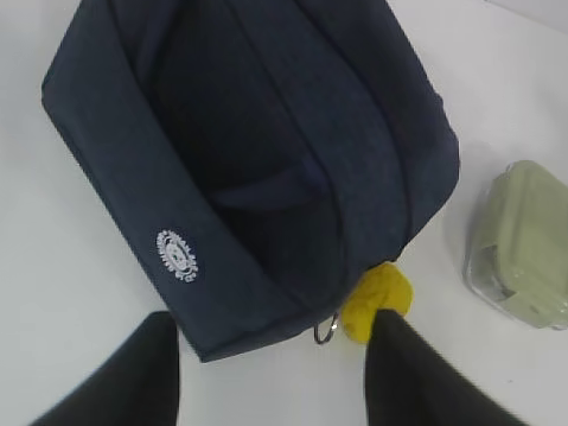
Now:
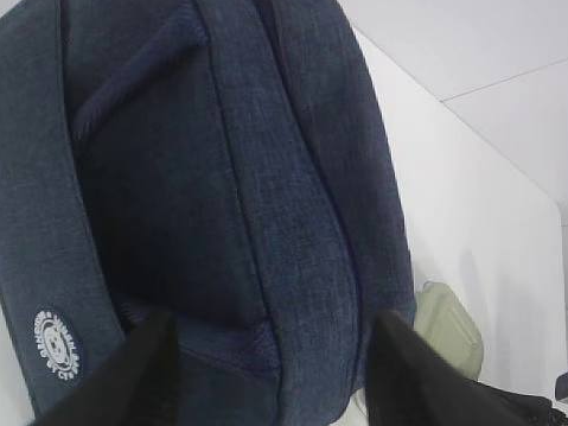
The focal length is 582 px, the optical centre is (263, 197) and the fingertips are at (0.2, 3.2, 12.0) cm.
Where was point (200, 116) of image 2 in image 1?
[218, 19]
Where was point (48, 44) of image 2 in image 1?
[104, 24]
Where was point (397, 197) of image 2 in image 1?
[413, 52]
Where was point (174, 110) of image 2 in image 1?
[201, 26]
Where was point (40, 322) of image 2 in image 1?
[161, 242]
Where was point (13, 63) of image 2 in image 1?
[86, 53]
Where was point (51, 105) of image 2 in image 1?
[118, 63]
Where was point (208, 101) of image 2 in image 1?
[219, 5]
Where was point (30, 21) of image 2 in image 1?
[88, 16]
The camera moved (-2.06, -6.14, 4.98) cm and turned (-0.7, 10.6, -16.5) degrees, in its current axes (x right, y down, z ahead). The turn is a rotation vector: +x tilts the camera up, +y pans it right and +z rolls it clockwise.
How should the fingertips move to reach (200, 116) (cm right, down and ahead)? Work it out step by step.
In image 1: (218, 19)
Lens distortion: small
With the camera's turn undone = (218, 19) rotated by (0.7, -10.6, 16.5) degrees = (164, -14)
Shift in y = -14 - 116 = -130 px
Pixels from centre = -14 - 197 = -211 px
Depth = (focal length * move down - pixels from centre * move ahead) / shift = (582 * (-6.14) - (-211) * 4.98) / (-130) = (-3573.48 - (-1050.78)) / (-130) = -2522.7 / (-130) = 19.4 cm
Right of the camera = (x - centre x) * depth / focal length = (200 - 263) * 19.4 / 582 = -2.1 cm
Down from the camera = (y - centre y) * depth / focal length = (116 - 197) * 19.4 / 582 = -2.7 cm
From the fingertips = (right, down, depth) - fingertips = (-2.1, -2.7, 19.4) - (0.2, 3.2, 12.0) = (-2.3, -5.9, 7.4) cm
Between the fingers? no
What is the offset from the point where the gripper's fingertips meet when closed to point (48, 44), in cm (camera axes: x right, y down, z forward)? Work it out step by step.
In image 1: (104, 24)
Lens distortion: small
With the camera's turn undone = (104, 24) rotated by (0.7, -10.6, 16.5) degrees = (44, -52)
Shift in y = -52 - 44 = -96 px
Pixels from centre = -52 - 197 = -249 px
Depth = (focal length * move down - pixels from centre * move ahead) / shift = (582 * (-6.14) - (-249) * 4.98) / (-96) = (-3573.48 - (-1240.02)) / (-96) = -2333.46 / (-96) = 24.3 cm
Right of the camera = (x - centre x) * depth / focal length = (48 - 263) * 24.3 / 582 = -9.0 cm
Down from the camera = (y - centre y) * depth / focal length = (44 - 197) * 24.3 / 582 = -6.4 cm
From the fingertips = (right, down, depth) - fingertips = (-9.0, -6.4, 24.3) - (0.2, 3.2, 12.0) = (-9.2, -9.6, 12.3) cm
Between the fingers? no
